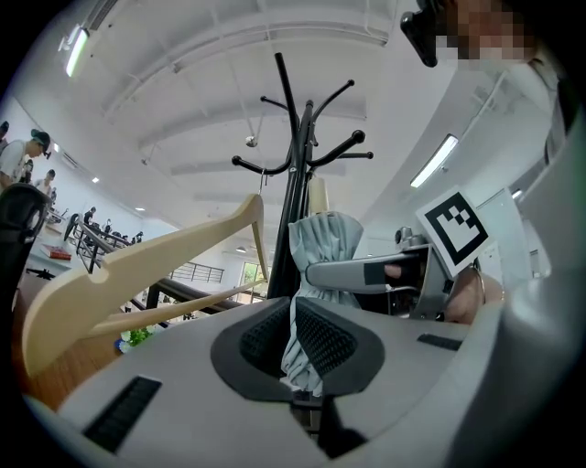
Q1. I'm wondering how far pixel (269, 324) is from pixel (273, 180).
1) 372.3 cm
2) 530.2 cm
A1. 1)

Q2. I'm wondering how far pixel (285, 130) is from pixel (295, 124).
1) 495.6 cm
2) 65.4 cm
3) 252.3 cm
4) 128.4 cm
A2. 3)

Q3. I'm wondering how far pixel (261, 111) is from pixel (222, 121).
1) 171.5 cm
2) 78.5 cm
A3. 2)

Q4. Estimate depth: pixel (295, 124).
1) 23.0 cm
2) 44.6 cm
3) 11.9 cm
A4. 1)

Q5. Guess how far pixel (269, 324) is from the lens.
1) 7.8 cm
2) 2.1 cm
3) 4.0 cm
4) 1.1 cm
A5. 1)

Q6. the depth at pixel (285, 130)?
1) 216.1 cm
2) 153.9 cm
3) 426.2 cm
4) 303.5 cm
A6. 1)

